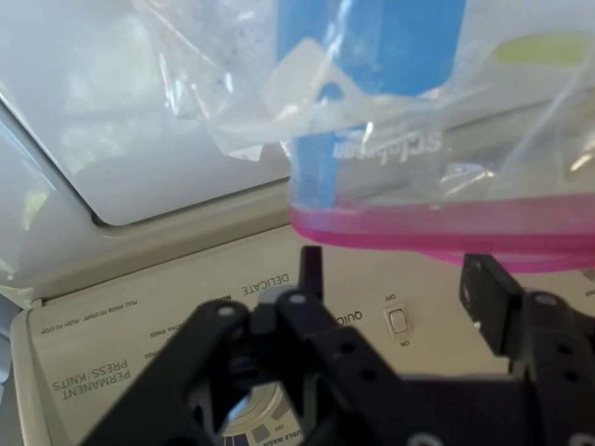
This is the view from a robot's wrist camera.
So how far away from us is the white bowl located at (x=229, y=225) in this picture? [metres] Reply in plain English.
I can't find the white bowl in this picture.
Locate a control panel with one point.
(x=429, y=335)
